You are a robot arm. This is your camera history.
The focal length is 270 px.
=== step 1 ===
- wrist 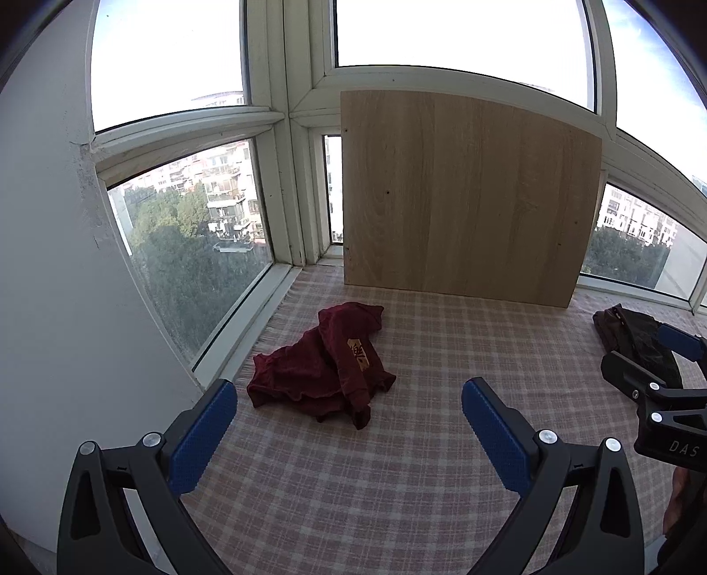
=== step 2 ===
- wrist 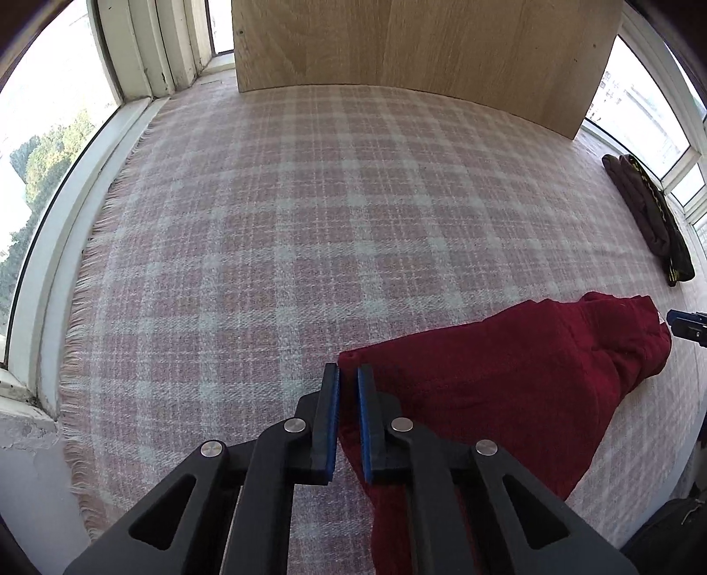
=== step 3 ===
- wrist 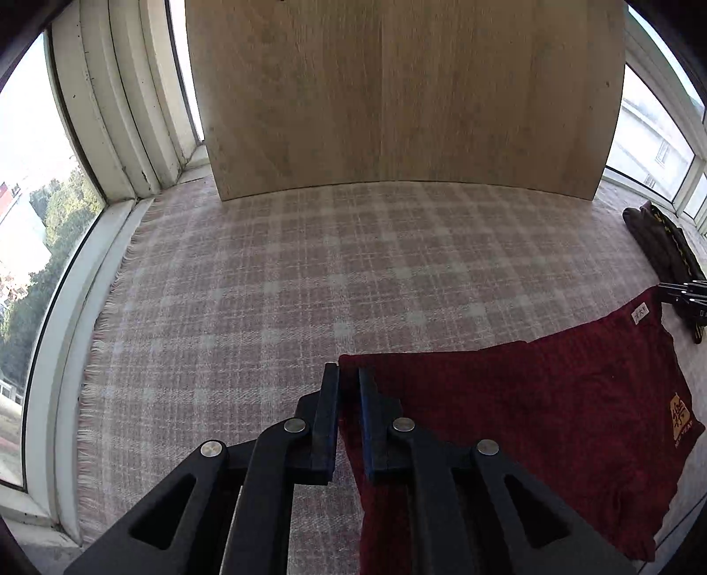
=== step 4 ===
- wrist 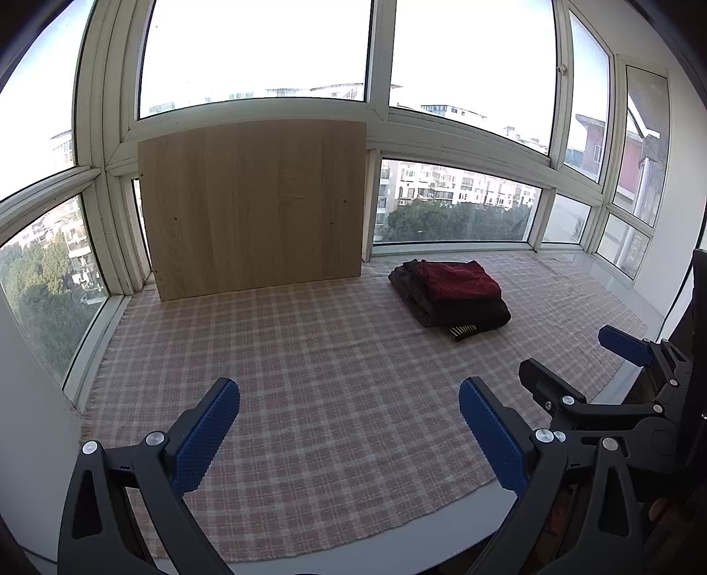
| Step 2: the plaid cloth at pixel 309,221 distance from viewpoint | 16.8 centimeters |
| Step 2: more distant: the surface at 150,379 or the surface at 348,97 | the surface at 348,97 |
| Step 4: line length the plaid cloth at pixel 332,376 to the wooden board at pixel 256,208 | 40.7 centimeters |
